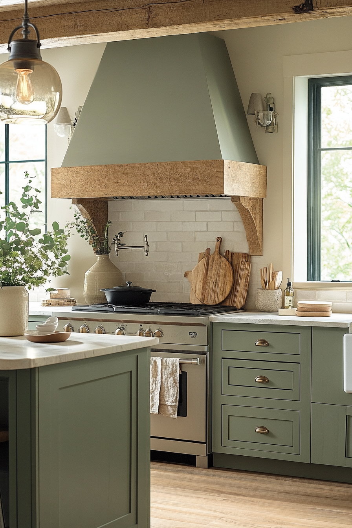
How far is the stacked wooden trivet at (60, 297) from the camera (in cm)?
543.4
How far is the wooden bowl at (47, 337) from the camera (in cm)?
301.0
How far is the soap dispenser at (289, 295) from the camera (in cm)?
496.1
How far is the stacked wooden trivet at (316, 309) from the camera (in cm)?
459.0
